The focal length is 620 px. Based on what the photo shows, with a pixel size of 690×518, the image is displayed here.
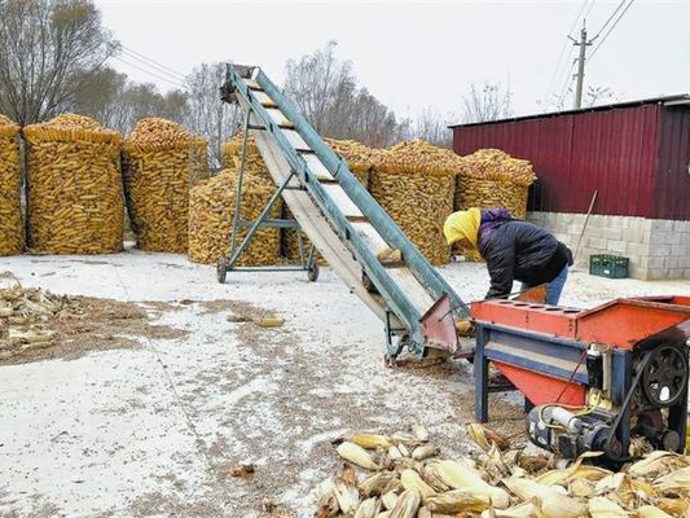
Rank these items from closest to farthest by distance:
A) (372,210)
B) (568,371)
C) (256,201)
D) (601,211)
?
1. (568,371)
2. (372,210)
3. (256,201)
4. (601,211)

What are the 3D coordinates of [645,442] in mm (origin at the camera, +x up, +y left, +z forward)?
(-924, -1516, 3123)

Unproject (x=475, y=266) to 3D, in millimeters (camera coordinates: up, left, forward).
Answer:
(-145, -2669, 12628)

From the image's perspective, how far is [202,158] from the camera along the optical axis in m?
12.3

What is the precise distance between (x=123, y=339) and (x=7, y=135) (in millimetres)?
6318

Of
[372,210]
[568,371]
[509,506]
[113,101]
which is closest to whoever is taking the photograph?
[509,506]

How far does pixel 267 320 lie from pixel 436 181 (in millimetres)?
6381

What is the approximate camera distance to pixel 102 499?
9.72 ft

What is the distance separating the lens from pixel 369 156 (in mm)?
11735

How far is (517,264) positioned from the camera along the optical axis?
4622 mm

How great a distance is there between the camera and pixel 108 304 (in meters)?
7.09

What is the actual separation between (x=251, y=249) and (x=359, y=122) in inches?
639

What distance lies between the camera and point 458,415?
422cm

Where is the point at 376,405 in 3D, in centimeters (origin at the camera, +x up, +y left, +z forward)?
(-103, -22, 435)

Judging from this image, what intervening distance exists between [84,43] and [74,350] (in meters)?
21.0

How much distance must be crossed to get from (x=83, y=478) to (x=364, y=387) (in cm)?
218

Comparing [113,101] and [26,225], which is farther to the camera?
[113,101]

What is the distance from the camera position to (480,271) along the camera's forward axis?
11.9m

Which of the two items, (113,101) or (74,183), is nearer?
(74,183)

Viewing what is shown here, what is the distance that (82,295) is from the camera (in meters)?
7.38

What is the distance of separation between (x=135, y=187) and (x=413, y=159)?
17.6 ft

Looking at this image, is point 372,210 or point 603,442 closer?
point 603,442

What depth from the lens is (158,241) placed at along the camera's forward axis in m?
12.1
